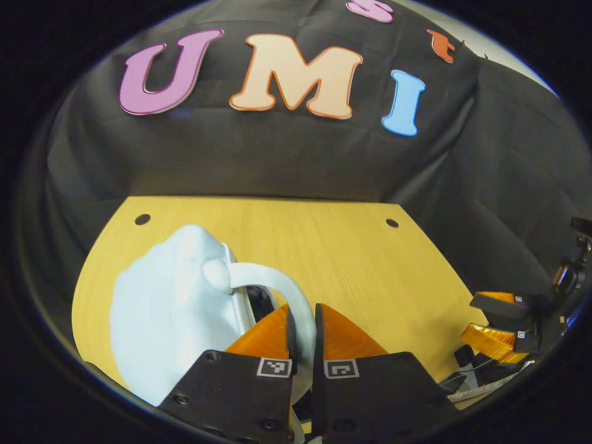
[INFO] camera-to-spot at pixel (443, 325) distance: 33 cm
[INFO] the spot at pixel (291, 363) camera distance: 6 cm
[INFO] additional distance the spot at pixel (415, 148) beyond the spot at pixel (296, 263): 14 cm
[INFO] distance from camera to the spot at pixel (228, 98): 39 cm
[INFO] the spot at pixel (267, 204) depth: 64 cm
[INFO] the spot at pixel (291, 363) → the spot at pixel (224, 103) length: 56 cm
